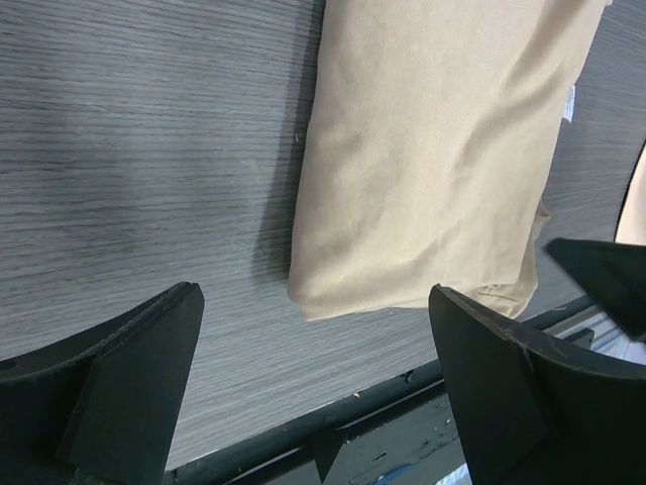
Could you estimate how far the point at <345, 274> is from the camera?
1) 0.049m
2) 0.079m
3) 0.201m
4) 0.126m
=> 3
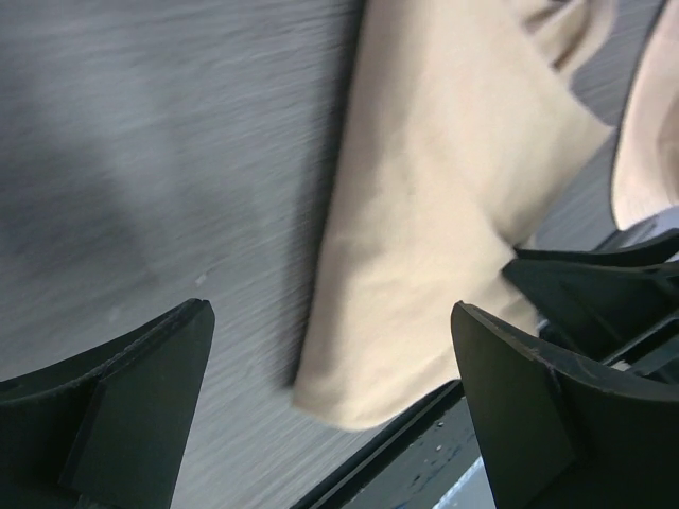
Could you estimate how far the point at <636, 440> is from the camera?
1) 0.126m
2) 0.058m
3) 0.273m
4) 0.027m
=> 2
